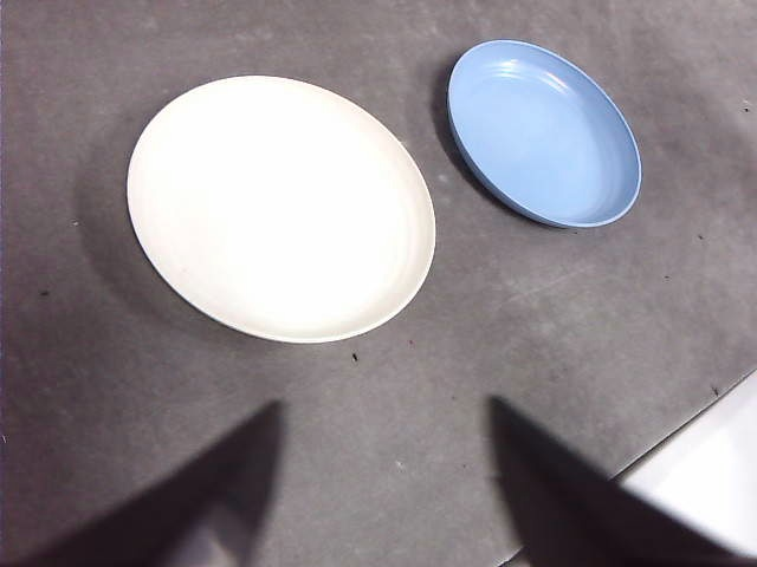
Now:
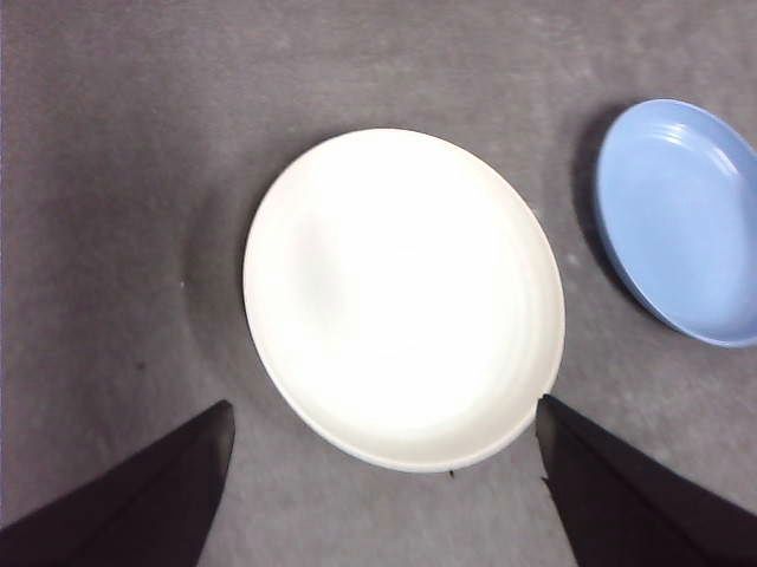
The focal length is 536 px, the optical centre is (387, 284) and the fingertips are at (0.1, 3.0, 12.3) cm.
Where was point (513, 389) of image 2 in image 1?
[398, 278]
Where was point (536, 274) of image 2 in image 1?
[406, 186]
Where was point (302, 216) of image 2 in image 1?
[181, 153]
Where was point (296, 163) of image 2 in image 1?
[168, 107]
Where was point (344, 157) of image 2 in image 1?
[214, 102]
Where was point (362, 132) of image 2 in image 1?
[227, 79]
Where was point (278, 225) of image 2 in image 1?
[158, 156]
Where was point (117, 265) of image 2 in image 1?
[14, 212]
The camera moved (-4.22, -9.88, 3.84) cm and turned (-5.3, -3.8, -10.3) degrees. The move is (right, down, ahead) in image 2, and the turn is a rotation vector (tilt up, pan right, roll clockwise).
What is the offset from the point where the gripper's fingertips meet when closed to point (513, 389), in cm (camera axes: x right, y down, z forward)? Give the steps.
Same point in image 1: (398, 278)
Lens distortion: small
Without the rotation = (398, 278) rotated by (5.3, 3.8, 10.3) degrees = (439, 234)
Shift in y = 234 - 389 = -155 px
Pixels from centre = 234 - 284 = -50 px
Depth = (focal length * move down - pixels from centre * move ahead) / shift = (536 * (-9.88) - (-50) * 3.84) / (-155) = (-5295.68 - (-192)) / (-155) = -5103.68 / (-155) = 32.9 cm
Right of the camera = (x - centre x) * depth / focal length = (513 - 387) * 32.9 / 536 = 7.7 cm
Down from the camera = (y - centre y) * depth / focal length = (389 - 284) * 32.9 / 536 = 6.4 cm
From the fingertips = (right, down, depth) - fingertips = (7.7, 6.4, 32.9) - (0.1, 3.0, 12.3) = (7.6, 3.4, 20.6) cm
Between the fingers? no
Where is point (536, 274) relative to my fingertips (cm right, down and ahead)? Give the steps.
Same point in image 1: (406, 186)
Lens distortion: small
Without the rotation = (406, 186) rotated by (5.3, 3.8, 10.3) degrees = (465, 142)
Shift in y = 142 - 274 = -132 px
Pixels from centre = 142 - 284 = -142 px
Depth = (focal length * move down - pixels from centre * move ahead) / shift = (536 * (-9.88) - (-142) * 3.84) / (-132) = (-5295.68 - (-545.28)) / (-132) = -4750.4 / (-132) = 36.0 cm
Right of the camera = (x - centre x) * depth / focal length = (536 - 387) * 36.0 / 536 = 10.0 cm
Down from the camera = (y - centre y) * depth / focal length = (274 - 284) * 36.0 / 536 = -0.7 cm
From the fingertips = (right, down, depth) - fingertips = (10.0, -0.7, 36.0) - (0.1, 3.0, 12.3) = (9.9, -3.7, 23.7) cm
Between the fingers? no
